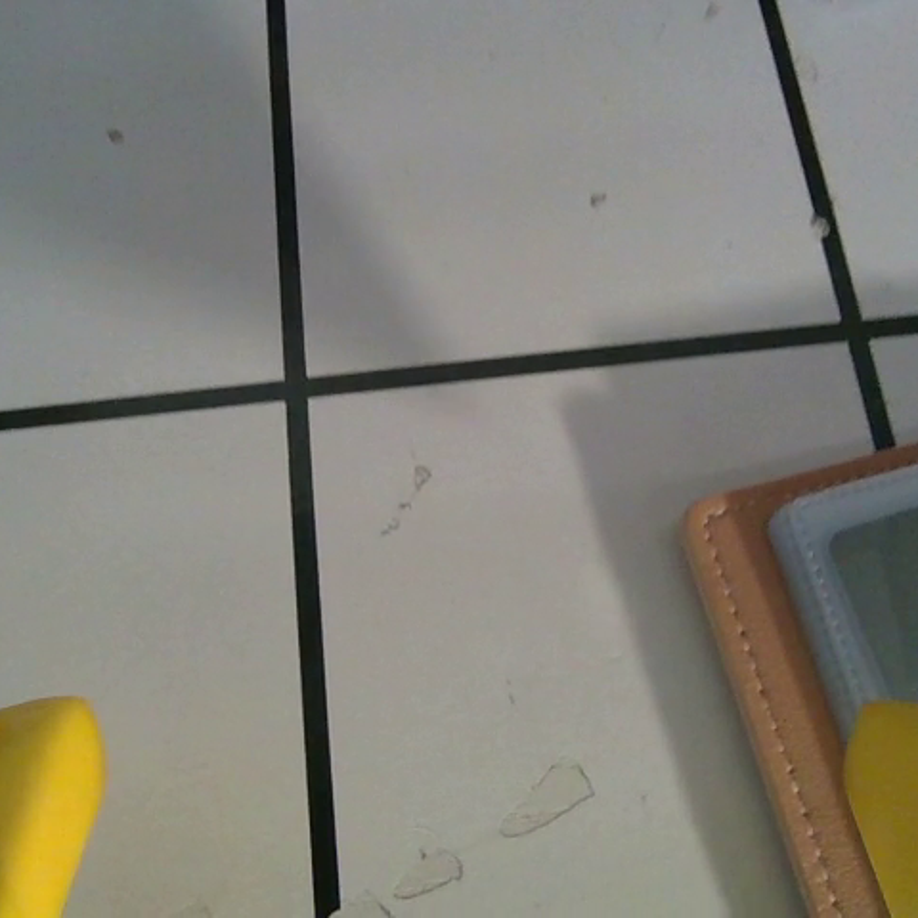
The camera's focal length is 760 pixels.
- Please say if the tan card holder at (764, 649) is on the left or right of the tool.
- right
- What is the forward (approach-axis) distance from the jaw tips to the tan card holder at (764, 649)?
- 24 millimeters
